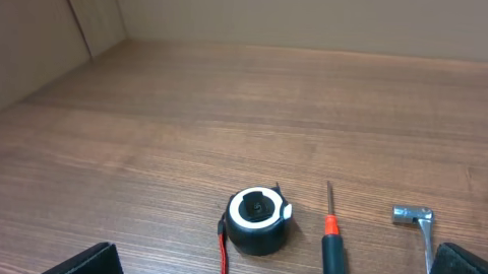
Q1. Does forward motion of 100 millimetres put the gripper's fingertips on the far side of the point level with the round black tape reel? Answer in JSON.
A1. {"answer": false}

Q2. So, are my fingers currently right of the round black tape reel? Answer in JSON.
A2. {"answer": true}

